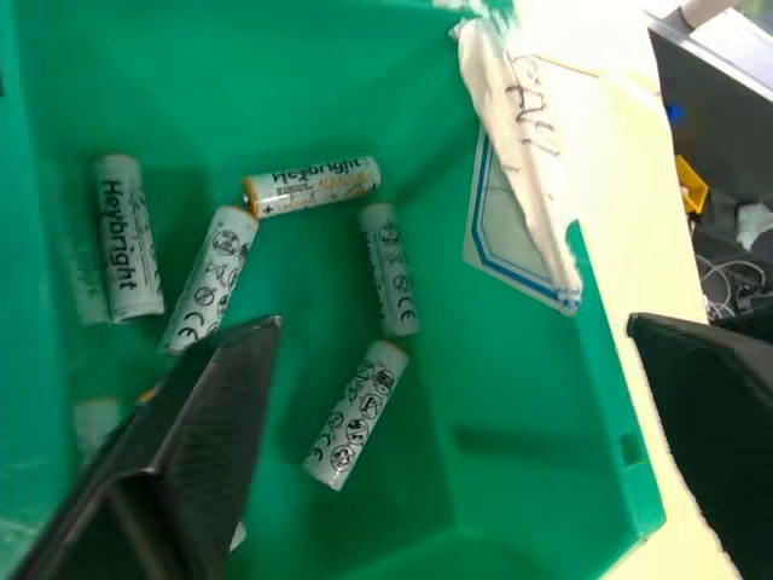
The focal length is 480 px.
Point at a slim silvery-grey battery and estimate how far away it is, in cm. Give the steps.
Pixel: (133, 277)
Edge pixels: (112, 155), (138, 316)
Size in pixels = √((138 − 112)² + (316 − 155)²) = 163 px
Actual size ≈ 5.4 cm
Distance = focal length × actual size / size in pixels = 480 × 5.4 / 163 = 15.9 cm
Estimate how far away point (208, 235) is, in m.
0.17
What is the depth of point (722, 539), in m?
0.07
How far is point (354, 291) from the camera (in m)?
0.20
